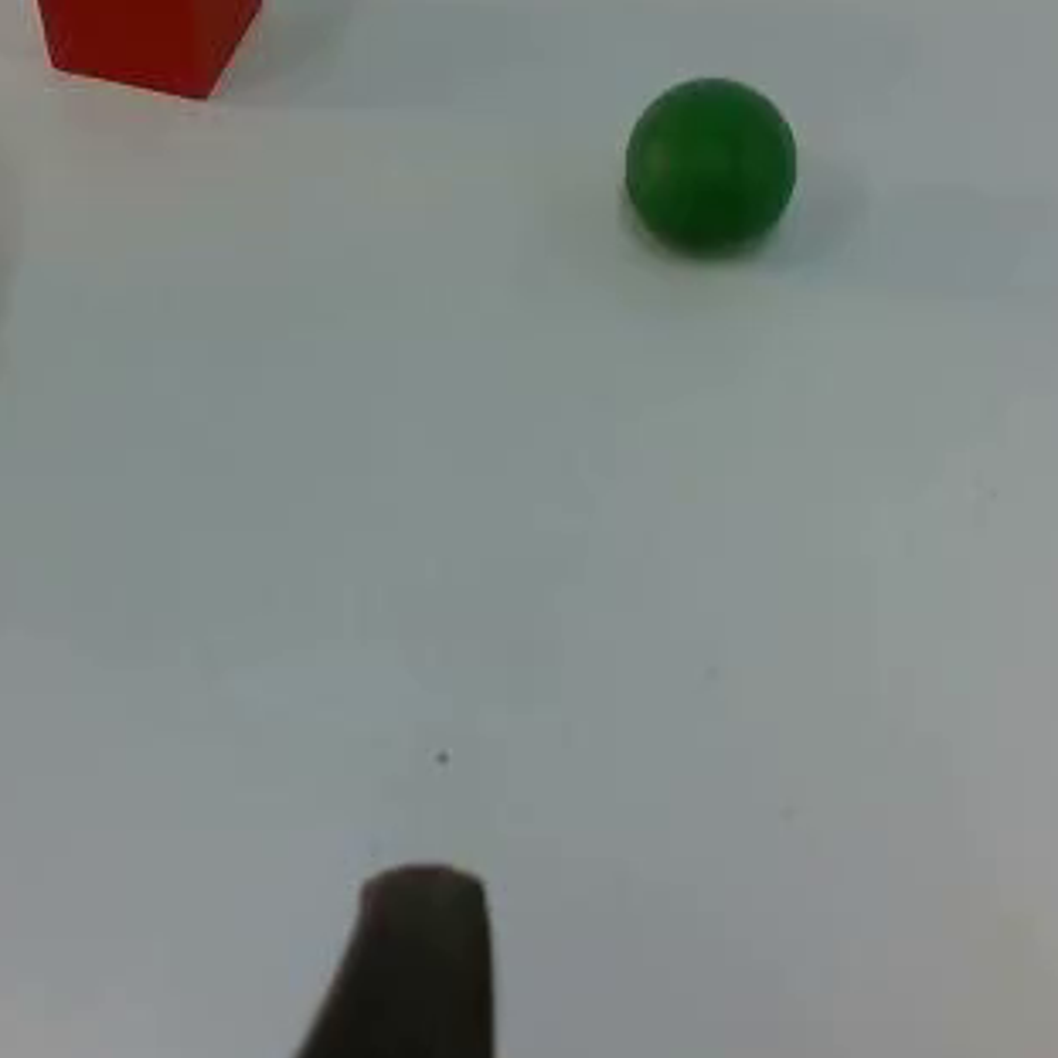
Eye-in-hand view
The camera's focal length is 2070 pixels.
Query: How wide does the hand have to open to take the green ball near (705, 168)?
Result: roughly 4.3 cm
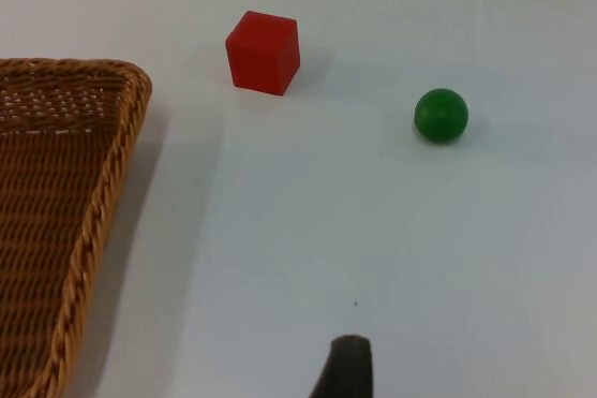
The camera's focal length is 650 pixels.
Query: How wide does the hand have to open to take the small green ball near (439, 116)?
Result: roughly 4.2 cm
